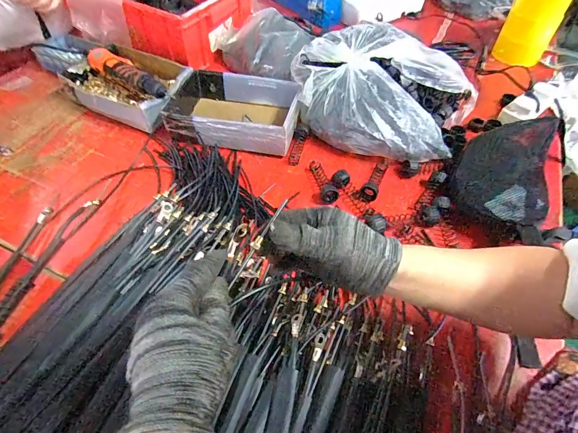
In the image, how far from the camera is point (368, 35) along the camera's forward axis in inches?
28.80

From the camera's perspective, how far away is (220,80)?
74.8cm

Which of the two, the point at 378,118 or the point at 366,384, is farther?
the point at 378,118

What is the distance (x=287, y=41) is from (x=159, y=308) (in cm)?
78.9

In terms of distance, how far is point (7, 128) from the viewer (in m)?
0.72

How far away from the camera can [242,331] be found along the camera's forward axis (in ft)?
1.38

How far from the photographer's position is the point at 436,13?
1088 mm

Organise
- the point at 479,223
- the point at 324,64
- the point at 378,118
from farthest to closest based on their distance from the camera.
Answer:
the point at 324,64
the point at 378,118
the point at 479,223

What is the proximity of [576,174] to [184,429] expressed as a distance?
1.69 m

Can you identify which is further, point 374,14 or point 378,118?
point 374,14

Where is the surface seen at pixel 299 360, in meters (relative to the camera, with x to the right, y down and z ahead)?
(0.013, 0.173, 0.409)

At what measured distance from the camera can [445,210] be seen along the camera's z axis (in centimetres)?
56.4

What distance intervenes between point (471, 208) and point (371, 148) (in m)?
0.20

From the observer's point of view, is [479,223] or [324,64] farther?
[324,64]

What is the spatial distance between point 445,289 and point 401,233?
257 mm

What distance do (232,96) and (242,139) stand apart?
172mm

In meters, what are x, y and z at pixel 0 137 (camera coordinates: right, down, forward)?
(-0.593, -0.162, 0.698)

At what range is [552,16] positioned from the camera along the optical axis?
85.2 centimetres

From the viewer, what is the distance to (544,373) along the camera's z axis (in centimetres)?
41.7

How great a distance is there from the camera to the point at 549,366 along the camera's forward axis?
0.42m

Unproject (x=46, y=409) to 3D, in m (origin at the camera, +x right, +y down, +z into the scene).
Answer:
(-0.248, 0.198, 0.348)

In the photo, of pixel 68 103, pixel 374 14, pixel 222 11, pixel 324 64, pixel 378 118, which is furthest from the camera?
pixel 374 14

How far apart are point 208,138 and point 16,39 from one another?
2.309 feet
